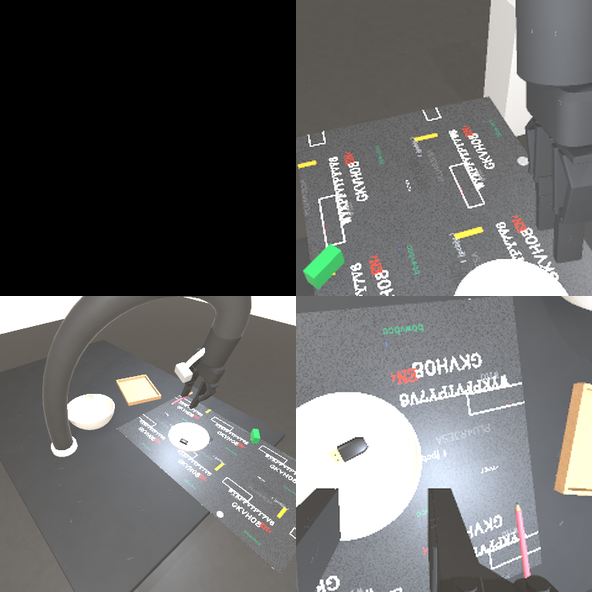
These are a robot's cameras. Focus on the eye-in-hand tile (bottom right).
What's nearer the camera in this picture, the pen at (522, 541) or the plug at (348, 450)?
plug
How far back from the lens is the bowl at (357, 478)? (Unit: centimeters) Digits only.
29.8
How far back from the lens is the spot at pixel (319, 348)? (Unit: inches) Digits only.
10.2
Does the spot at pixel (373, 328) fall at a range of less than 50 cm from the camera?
yes
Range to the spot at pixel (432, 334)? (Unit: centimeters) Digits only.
30.2
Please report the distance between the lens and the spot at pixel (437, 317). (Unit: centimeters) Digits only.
30.1
